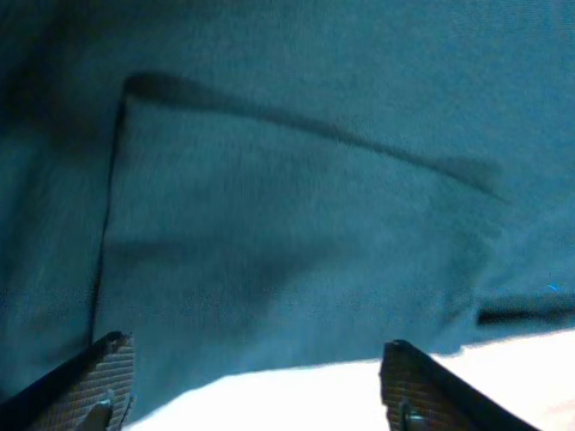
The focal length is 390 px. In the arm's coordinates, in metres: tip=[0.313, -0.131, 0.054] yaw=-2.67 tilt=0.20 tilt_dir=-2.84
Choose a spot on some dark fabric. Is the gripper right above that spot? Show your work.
Dark fabric: at (297, 250)
Going straight down, the gripper lands at: (226, 230)
Error right in the picture ≈ 0.029 m
Error up in the picture ≈ -0.012 m
Picture right, in the arm's axes = (cos(yaw), sin(yaw)) = (cos(-2.67), sin(-2.67)) = (-0.891, -0.454)
Picture up, in the arm's axes = (-sin(yaw), cos(yaw)) = (0.454, -0.891)
Move = error right · picture right + error up · picture up = 0.029 · (-0.891, -0.454) + (-0.012) · (0.454, -0.891) = (-0.031, -0.002) m
Goal = tip + move = (0.313, -0.131) + (-0.031, -0.002) = (0.282, -0.133) m
Length of the move = √((-0.031)² + (-0.002)²) = 0.031 m
Lined up (within 0.02 m)? 0.031 ≥ 0.02, so no
